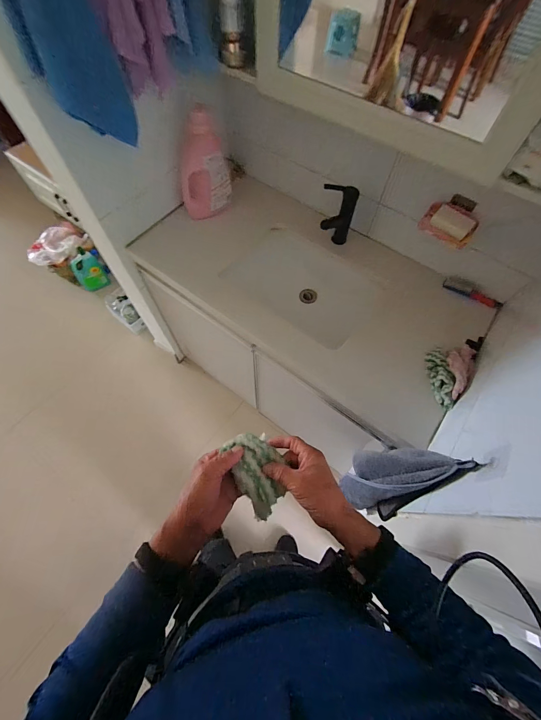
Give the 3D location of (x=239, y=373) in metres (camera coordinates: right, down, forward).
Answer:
(-0.165, 0.069, 1.576)

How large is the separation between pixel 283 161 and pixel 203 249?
1.281ft

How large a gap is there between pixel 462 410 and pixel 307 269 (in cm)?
66.0

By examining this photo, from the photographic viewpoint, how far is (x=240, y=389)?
1595 millimetres

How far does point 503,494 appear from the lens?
1.264 feet

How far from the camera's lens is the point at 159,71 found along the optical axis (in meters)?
0.70

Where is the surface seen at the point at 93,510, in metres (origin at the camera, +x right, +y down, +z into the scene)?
(-1.066, 0.906, 1.806)

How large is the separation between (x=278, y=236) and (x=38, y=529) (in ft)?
6.87

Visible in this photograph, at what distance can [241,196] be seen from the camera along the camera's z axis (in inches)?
40.32

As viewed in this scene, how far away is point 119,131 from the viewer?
731 mm

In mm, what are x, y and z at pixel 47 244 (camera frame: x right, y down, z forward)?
(-1283, -669, 1725)

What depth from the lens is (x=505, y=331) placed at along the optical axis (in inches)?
29.19

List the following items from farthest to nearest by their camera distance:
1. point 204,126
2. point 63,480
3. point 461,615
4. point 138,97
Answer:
1. point 63,480
2. point 204,126
3. point 138,97
4. point 461,615

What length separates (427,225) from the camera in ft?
2.58

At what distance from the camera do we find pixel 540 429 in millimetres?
394

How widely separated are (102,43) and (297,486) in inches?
36.85

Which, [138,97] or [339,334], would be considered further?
[339,334]

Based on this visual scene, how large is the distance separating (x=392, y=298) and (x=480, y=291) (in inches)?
10.13

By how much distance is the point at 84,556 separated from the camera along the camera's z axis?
5.862 feet

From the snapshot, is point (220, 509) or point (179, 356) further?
point (179, 356)

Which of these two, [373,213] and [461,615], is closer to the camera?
[461,615]

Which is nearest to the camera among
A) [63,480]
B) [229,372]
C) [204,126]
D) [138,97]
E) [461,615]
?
[461,615]

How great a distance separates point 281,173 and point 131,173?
18.65 inches
